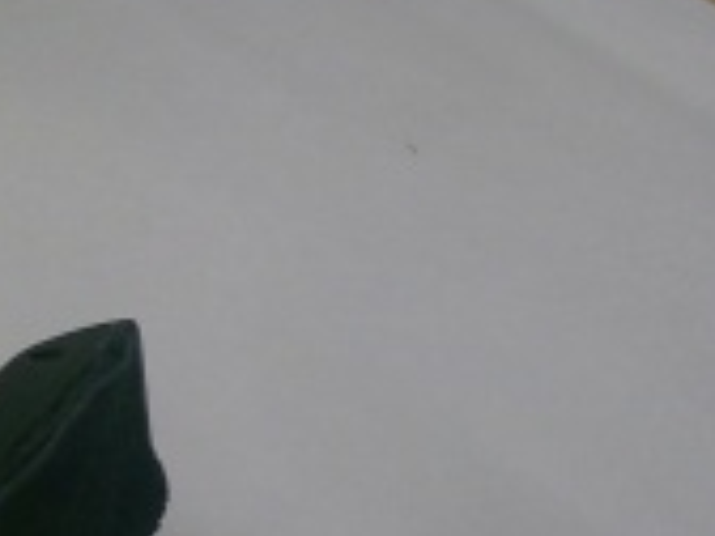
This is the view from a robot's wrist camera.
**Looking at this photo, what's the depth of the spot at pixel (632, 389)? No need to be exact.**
21 centimetres

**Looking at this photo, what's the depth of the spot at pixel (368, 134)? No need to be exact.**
26 centimetres

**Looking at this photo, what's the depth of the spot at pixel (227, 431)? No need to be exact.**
18 centimetres

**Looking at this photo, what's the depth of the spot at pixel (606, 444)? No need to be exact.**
20 centimetres

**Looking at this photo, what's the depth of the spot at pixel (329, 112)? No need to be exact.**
27 centimetres

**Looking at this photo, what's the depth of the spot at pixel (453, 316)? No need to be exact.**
21 centimetres

